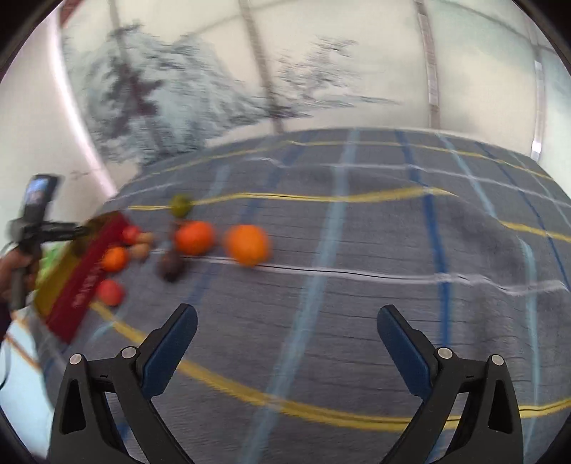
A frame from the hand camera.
If the robot pushed the tangerine at pixel 246,243 sideways toward the red fruit at pixel 110,292, would it push to the left or right, as seen by the camera? Answer in JSON.
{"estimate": "left"}

If this photo were mirrored side-to-side, on which side of centre would the red fruit at pixel 110,292 be: right or left? Answer in JSON.
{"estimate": "right"}

If the picture were flipped upside down, would the green fruit at pixel 181,205 be below the red fruit at pixel 110,292? Answer in JSON.
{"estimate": "yes"}

